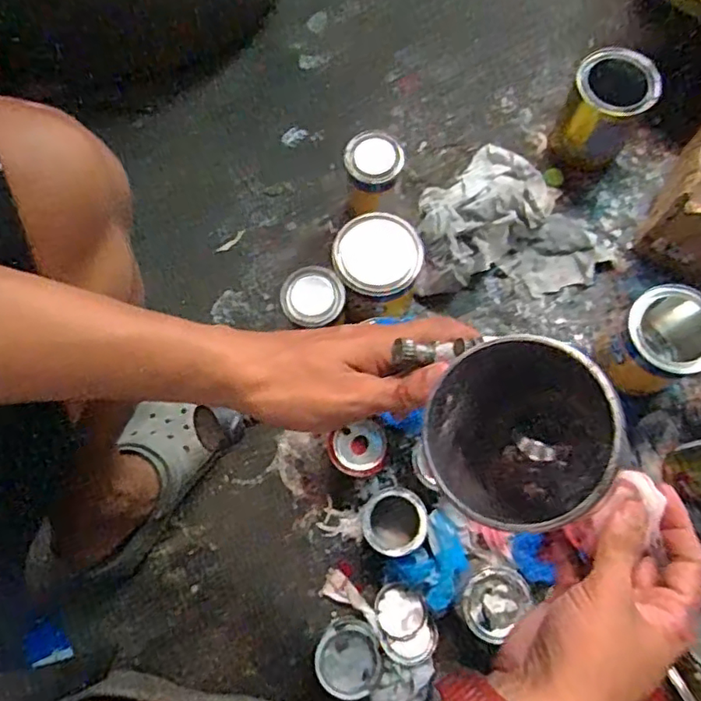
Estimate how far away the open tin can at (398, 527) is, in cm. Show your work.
Edge pixels: (394, 487), (394, 558)
True size ~ 8.5 cm
Size in the image = 558 - 487 = 71 px
Focal length ~ 600 px
Distance from the camera = focal length * true size / size in the image = 600 * 8.5 / 71 = 71.8 cm
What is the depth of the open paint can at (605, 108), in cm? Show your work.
Edge pixels: (632, 50), (582, 170)
True size ~ 18.4 cm
Size in the image = sqrt((632 - 582)**2 + (170 - 50)**2) = 130 px
Distance from the camera = focal length * true size / size in the image = 600 * 18.4 / 130 = 84.9 cm
